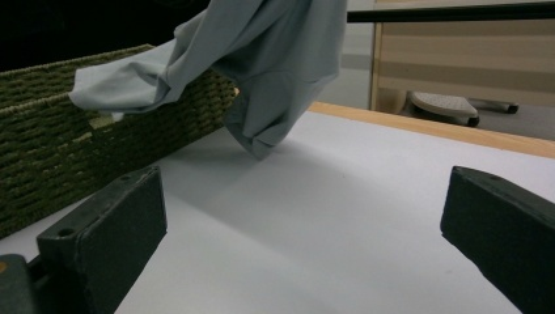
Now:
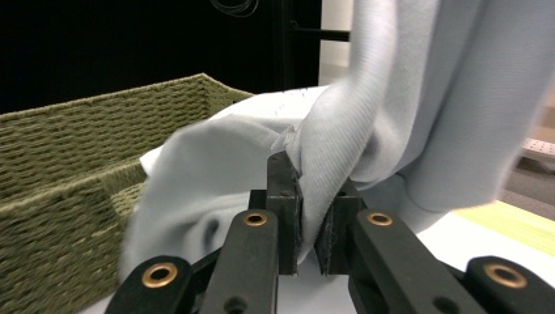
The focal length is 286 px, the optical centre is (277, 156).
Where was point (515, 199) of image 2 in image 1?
hidden
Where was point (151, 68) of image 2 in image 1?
hidden
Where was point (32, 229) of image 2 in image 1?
[26, 129]
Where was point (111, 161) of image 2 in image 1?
hidden
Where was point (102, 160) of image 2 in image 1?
hidden
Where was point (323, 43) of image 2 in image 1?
hidden
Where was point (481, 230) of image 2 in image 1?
[364, 125]
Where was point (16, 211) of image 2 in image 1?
[14, 112]
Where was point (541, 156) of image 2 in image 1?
[455, 113]
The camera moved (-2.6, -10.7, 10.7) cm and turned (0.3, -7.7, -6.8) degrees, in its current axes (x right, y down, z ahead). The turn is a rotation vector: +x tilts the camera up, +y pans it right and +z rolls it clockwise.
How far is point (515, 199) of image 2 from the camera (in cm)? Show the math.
Same point in image 1: hidden, so can't triangulate
Estimated depth ≈ 124.3 cm
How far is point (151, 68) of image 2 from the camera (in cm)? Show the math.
Same point in image 1: hidden, so can't triangulate
Estimated depth ≈ 114.6 cm
